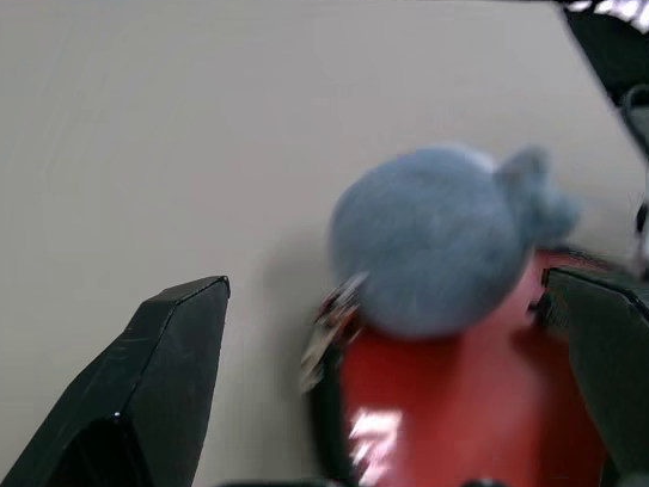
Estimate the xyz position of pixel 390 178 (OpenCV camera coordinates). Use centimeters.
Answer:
(2.6, -2.6, 18.5)

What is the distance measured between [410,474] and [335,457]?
0.029 meters

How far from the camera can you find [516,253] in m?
0.173

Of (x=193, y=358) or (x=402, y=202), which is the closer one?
(x=193, y=358)

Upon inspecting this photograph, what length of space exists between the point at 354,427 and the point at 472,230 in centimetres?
9.1

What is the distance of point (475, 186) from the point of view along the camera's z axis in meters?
0.171

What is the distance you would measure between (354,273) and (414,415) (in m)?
0.064

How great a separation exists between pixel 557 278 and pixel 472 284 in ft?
0.245

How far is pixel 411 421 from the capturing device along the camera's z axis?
7.55 inches

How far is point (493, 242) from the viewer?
0.169 metres

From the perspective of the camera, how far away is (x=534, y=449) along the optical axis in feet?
0.613

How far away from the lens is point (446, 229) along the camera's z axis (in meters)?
0.171

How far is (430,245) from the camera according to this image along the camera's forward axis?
0.173 meters

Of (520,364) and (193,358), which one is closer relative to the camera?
(193,358)

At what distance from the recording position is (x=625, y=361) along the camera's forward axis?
2.97 inches

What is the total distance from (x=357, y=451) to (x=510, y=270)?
0.299 ft

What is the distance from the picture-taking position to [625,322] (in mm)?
76

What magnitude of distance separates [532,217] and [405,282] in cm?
5.2

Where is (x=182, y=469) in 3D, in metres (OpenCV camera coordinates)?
(-0.022, 0.035, 0.073)

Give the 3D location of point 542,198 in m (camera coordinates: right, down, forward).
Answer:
(0.078, -0.016, 0.166)
